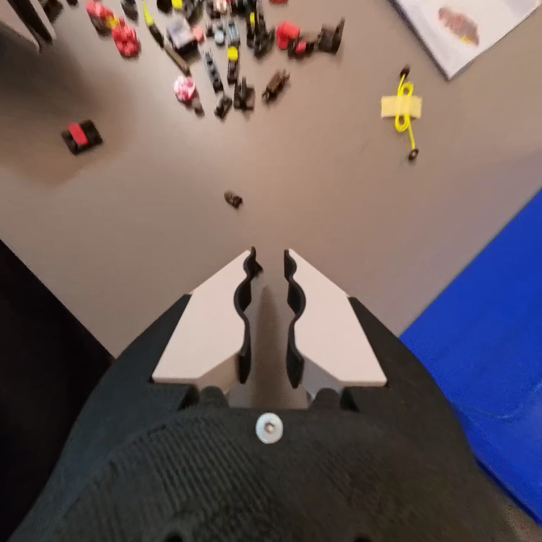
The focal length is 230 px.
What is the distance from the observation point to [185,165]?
18.1 cm

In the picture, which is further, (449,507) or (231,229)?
(231,229)

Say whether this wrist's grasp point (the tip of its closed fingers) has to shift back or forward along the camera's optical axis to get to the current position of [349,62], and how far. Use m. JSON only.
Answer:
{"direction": "forward", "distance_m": 0.035}

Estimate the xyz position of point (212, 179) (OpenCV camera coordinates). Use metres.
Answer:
(-0.047, -0.073, 0.182)

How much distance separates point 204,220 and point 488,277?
0.710ft

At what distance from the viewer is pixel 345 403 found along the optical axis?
6.3cm

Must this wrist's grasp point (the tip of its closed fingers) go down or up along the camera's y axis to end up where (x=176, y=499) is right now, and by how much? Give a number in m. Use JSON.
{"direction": "down", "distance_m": 0.055}

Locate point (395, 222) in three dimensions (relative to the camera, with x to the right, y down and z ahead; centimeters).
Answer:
(10.5, -4.1, 19.2)

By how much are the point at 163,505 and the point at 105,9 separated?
284mm

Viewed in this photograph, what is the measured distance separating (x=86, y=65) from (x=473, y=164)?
323mm

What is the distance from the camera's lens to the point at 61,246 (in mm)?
175

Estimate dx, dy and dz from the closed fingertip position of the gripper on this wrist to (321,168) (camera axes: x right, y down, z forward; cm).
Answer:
(4.2, -7.0, 3.5)

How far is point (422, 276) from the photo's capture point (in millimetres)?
194

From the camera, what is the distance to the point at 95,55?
17.5 cm

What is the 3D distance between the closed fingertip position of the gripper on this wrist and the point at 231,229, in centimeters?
4.9

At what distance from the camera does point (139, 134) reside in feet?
0.584

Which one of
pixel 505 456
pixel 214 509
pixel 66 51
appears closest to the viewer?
pixel 214 509

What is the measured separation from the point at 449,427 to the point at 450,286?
0.585ft

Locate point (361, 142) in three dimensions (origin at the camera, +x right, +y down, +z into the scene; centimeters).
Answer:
(7.5, -10.7, 19.0)

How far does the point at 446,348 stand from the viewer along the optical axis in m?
0.143

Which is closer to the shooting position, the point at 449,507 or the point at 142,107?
the point at 449,507

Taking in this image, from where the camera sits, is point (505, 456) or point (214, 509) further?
point (505, 456)

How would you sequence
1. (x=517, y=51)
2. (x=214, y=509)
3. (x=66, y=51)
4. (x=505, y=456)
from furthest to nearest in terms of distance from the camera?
1. (x=517, y=51)
2. (x=66, y=51)
3. (x=505, y=456)
4. (x=214, y=509)

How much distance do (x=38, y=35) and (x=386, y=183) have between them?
0.820ft

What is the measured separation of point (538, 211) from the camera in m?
0.178

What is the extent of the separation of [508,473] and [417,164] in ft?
0.719

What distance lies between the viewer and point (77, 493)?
42 millimetres
